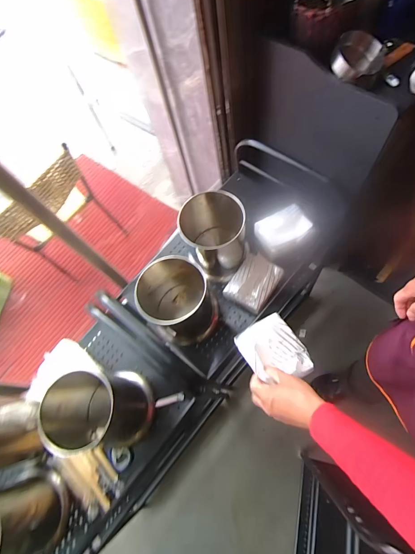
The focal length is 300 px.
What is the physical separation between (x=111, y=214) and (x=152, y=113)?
69.2 cm

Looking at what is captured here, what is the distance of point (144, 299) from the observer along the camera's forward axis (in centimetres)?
69.3

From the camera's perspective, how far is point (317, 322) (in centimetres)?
114.8

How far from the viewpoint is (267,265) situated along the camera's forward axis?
2.154 feet

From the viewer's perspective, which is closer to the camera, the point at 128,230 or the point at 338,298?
the point at 338,298

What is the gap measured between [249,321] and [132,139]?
120.8 centimetres

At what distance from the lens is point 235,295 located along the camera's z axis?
0.641 metres

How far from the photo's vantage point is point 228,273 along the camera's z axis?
71.2 cm

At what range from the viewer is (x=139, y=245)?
1519 millimetres

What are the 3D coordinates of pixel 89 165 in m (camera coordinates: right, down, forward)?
(-0.665, -0.632, 1.703)

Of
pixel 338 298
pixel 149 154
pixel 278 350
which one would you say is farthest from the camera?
pixel 149 154

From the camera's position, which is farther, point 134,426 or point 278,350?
point 134,426

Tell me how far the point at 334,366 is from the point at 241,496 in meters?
0.561

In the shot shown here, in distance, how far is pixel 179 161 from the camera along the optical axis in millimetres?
1056

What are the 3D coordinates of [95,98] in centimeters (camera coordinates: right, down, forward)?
(-58.9, -93.5, 158.2)

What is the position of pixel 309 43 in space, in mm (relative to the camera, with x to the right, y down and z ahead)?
(210, -479, 616)

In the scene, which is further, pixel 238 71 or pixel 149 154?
pixel 149 154

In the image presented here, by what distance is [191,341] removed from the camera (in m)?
0.676

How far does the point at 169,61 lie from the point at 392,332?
0.792 meters

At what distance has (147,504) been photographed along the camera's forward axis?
106.7 cm

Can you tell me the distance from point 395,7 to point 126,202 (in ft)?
4.127

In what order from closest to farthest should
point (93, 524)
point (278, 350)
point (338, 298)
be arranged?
point (278, 350) → point (93, 524) → point (338, 298)

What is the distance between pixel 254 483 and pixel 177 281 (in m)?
0.838
